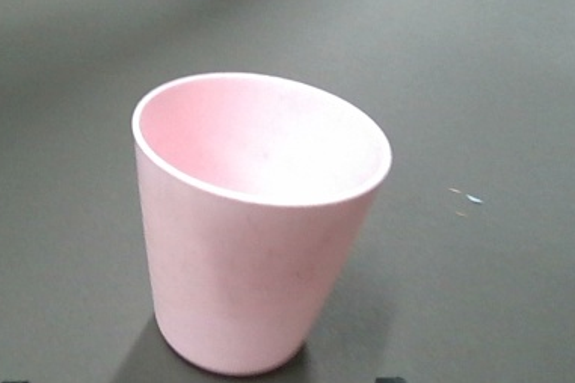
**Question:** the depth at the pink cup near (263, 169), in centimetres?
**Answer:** 20.6 cm

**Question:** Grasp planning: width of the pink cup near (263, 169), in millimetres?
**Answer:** 65 mm

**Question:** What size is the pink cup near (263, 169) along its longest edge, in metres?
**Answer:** 0.097 m

